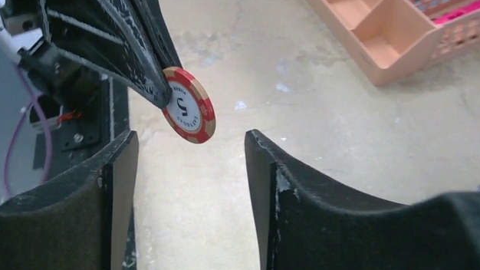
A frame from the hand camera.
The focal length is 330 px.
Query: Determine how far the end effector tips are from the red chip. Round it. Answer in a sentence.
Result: The fingertips are 1cm from the red chip.
